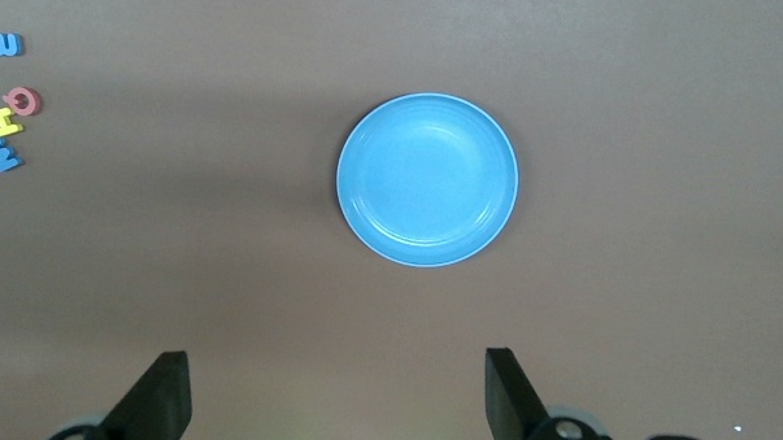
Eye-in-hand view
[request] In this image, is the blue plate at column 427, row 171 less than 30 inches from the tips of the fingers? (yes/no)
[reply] Yes
